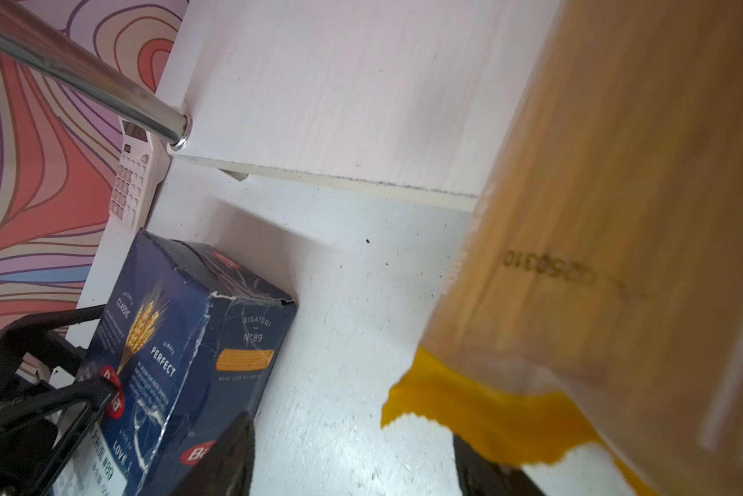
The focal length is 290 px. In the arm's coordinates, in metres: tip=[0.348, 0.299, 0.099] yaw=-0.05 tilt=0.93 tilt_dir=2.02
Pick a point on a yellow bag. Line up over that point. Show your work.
Yellow bag: at (668, 80)
Spot straight below the gripper: (369, 418)
Gap right in the image: about 0.089 m
Gap up in the image: about 0.071 m
Image right, in the arm's axes = (cos(yaw), sin(yaw)) = (cos(-0.05), sin(-0.05)) = (0.999, -0.050)
Image up, in the arm's axes = (-sin(yaw), cos(yaw)) = (0.050, 0.999)
Move = gap right * image right + gap up * image up = 0.089 * (0.999, -0.050) + 0.071 * (0.050, 0.999) = (0.092, 0.066) m
New position = tip + move = (0.348, 0.299) + (0.092, 0.066) = (0.440, 0.365) m
Distance to move = sqrt(0.092^2 + 0.066^2) = 0.113 m
Lined up already (within 0.02 m)? 0.113 >= 0.02, so no
